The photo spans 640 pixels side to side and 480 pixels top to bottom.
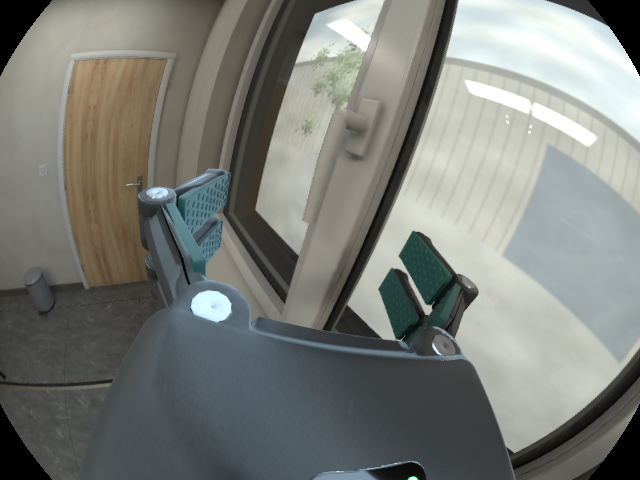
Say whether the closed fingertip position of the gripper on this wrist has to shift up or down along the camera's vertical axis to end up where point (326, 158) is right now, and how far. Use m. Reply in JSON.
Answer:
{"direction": "up", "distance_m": 0.080}

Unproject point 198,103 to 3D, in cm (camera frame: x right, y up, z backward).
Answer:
(-56.9, 64.0, -76.2)

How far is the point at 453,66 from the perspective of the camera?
50.11 inches

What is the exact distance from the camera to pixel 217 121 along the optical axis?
0.62 meters

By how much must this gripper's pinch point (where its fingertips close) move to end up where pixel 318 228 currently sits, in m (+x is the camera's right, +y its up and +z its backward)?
(0.001, 0.015, -0.166)

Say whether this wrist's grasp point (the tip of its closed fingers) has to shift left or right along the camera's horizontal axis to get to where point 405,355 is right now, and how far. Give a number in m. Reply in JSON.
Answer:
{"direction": "right", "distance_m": 0.022}

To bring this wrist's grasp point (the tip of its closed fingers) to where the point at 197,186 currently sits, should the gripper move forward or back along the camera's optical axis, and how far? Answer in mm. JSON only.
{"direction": "back", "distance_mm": 49}

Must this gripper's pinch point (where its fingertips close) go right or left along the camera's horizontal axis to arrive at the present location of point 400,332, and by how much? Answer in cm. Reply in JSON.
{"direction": "right", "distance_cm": 4.9}

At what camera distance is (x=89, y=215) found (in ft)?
3.39

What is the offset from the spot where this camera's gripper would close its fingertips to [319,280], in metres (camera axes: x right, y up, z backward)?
(0.003, -0.058, -0.173)

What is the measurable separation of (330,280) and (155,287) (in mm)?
235

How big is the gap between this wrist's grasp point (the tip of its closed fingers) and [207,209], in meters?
0.06

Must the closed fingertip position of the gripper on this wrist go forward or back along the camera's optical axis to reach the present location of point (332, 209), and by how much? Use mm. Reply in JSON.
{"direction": "forward", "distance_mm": 143}

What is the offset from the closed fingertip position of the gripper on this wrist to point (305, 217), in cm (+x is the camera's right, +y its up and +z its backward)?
(-1.3, 2.4, -10.9)

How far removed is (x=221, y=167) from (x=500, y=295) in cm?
202.7

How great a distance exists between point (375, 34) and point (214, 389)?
377 mm

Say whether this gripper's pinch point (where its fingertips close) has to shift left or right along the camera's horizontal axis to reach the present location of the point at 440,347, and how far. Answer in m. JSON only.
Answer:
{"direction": "right", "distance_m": 0.034}

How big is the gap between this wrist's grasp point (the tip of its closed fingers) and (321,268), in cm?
17.3

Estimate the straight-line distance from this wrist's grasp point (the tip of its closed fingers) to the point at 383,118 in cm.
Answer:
16.6

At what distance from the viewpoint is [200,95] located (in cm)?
74.5
